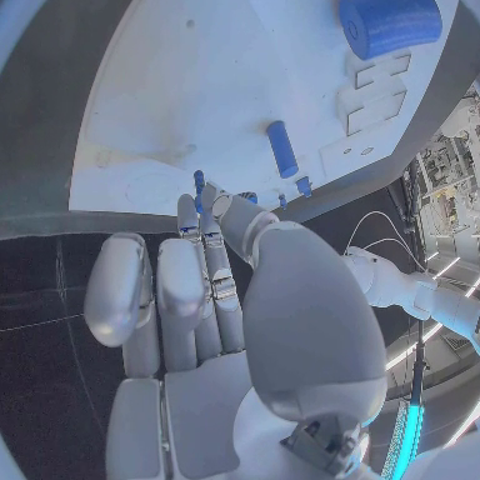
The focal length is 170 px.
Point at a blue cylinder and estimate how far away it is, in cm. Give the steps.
Location: (279, 140)
Opposite edges: (274, 123), (290, 176)
Size in pixels = √((290 − 274)² + (176 − 123)²) = 55 px
Actual size ≈ 4.1 cm
Distance from the camera = focal length × actual size / size in pixels = 170 × 4.1 / 55 = 12.7 cm
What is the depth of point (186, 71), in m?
0.07
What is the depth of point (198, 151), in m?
0.15
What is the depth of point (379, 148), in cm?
23.0
